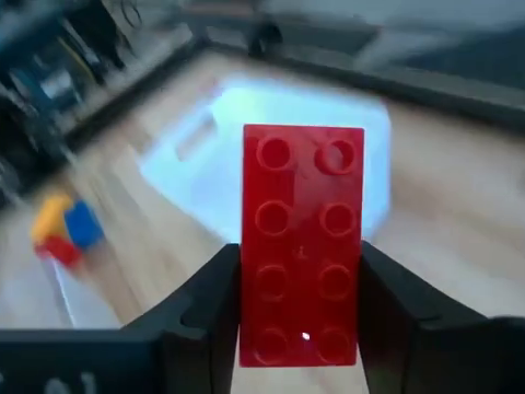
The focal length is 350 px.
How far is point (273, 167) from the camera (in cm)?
9.0
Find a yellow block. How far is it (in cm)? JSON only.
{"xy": [49, 224], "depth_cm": 45.3}
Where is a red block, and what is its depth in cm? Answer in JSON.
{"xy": [303, 160], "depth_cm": 9.0}
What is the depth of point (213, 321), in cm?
6.3
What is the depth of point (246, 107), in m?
0.38
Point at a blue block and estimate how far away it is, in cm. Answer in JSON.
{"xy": [84, 229], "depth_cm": 42.1}
